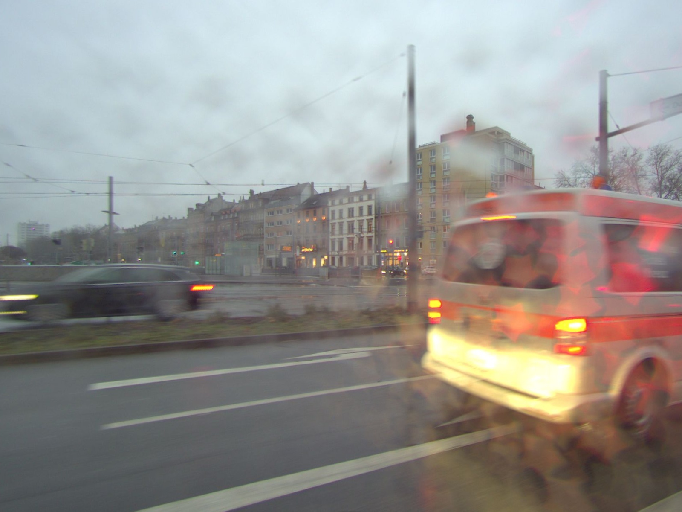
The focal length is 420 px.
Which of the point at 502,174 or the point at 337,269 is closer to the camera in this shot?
the point at 337,269

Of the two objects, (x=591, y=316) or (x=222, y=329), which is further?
(x=222, y=329)

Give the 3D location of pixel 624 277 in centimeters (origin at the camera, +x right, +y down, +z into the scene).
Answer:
(232, 17, 338)

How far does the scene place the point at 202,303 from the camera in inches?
455

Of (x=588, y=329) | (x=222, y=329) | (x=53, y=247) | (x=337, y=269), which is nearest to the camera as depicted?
(x=588, y=329)

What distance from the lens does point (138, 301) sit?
10616 millimetres

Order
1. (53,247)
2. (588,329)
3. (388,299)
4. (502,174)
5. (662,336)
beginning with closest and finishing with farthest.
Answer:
(588,329) → (662,336) → (388,299) → (53,247) → (502,174)

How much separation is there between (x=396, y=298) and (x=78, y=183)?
2538cm

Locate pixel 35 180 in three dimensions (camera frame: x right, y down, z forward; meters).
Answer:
(-19.33, -4.57, 27.15)

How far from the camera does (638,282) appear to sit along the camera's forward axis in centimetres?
334

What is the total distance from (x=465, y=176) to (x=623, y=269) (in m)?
71.9

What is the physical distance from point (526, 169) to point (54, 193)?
2834 centimetres

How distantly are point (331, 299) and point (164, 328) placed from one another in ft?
15.5

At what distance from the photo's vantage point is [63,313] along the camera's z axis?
9778 mm

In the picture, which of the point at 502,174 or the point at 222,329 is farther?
the point at 502,174

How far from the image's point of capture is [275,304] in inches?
381

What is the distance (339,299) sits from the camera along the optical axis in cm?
1177

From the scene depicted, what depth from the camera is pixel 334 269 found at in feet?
169

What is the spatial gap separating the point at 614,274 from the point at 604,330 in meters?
0.46

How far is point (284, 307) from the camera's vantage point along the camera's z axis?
10887mm

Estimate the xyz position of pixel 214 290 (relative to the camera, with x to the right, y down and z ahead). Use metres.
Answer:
(-3.50, 0.93, 11.72)

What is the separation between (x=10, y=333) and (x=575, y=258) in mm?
9420

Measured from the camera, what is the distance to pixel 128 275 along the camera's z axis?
10.8 metres
